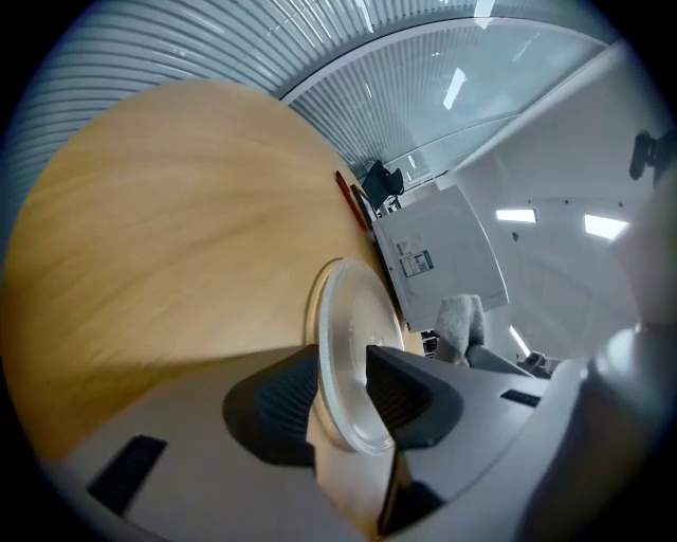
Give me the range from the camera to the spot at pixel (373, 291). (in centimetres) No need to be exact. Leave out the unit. 22
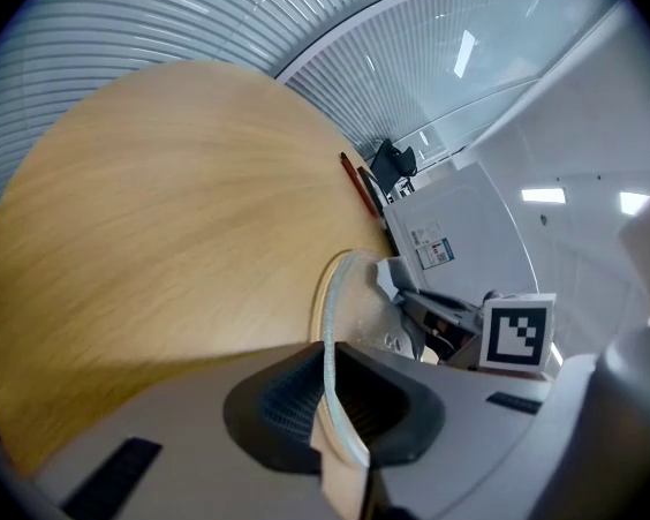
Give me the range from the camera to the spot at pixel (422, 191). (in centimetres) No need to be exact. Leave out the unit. 33
